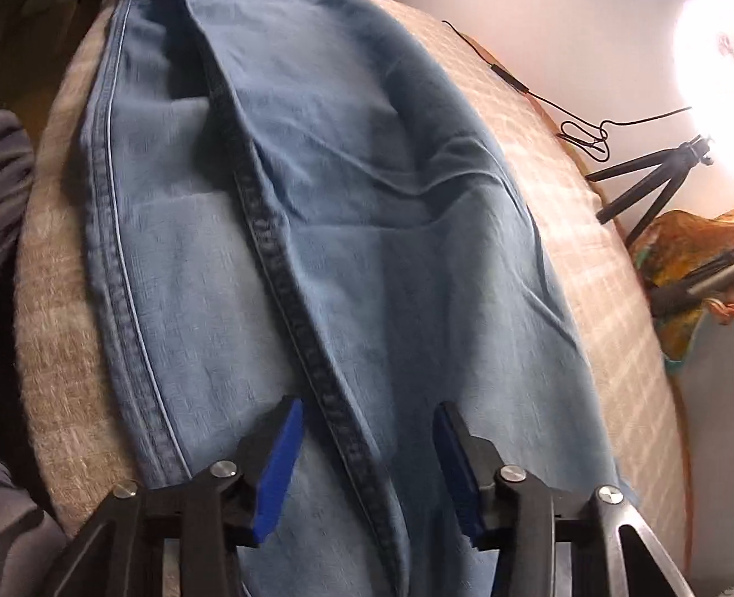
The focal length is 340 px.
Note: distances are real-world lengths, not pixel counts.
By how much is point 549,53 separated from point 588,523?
67.1 cm

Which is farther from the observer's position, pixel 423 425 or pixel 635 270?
pixel 635 270

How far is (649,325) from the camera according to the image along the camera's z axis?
342mm

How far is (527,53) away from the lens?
0.467 meters

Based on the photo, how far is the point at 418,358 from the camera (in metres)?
0.152

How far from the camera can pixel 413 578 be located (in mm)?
110

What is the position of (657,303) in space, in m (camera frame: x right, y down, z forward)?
(0.404, 0.001, 0.353)

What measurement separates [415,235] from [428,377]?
0.073 metres

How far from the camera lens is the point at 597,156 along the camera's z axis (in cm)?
42.6

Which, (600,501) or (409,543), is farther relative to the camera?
(409,543)

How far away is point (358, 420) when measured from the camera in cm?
12.7

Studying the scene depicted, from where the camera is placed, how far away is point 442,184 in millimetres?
184

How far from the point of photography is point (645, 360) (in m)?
0.303

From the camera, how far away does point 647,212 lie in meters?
0.351

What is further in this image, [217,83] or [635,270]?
[635,270]

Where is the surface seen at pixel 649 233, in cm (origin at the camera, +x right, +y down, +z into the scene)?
(39.8, -9.7, 36.0)

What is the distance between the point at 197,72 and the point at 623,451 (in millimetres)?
435

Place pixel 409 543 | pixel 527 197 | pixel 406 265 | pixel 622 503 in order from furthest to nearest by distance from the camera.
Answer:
pixel 527 197 > pixel 406 265 > pixel 409 543 > pixel 622 503

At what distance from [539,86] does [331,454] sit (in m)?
0.648

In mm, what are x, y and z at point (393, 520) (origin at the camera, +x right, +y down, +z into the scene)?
(11, 88, 117)

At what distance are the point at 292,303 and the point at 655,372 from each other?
435mm

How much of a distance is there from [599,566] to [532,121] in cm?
49.7

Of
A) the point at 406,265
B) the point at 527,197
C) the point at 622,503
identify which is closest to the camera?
the point at 622,503
